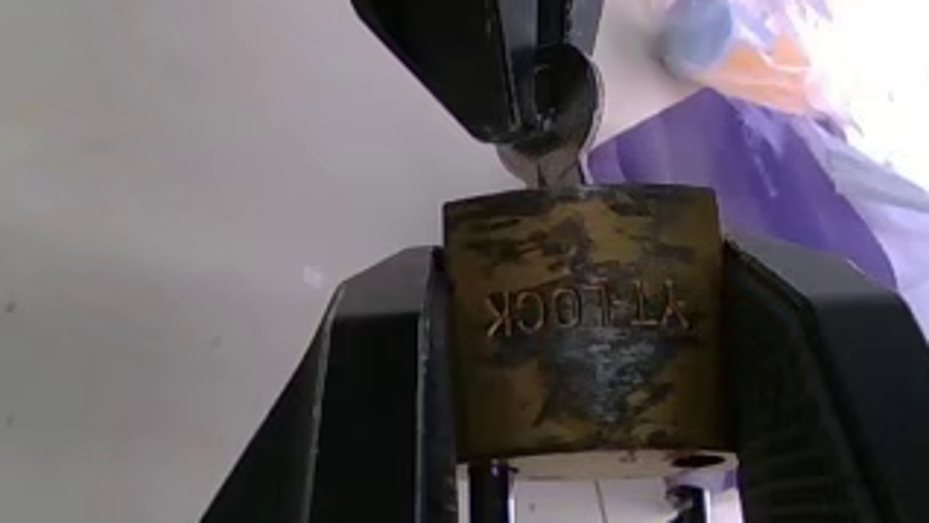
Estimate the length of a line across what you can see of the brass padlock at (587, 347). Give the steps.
True size ≈ 2.1 cm
Opposite edges: (581, 190), (592, 449)
Apparent size = √((592 − 581)² + (449 − 190)²) = 259 px
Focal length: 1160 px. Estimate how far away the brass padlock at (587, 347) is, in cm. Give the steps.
Distance from the camera = focal length × true size ÷ apparent size = 1160 × 2.1 ÷ 259 = 9.4 cm
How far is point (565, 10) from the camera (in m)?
0.11
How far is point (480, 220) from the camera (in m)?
0.10
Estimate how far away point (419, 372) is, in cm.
7.5
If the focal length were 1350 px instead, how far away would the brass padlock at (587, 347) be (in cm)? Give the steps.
Distance from the camera = focal length × true size ÷ apparent size = 1350 × 2.1 ÷ 259 = 10.9 cm
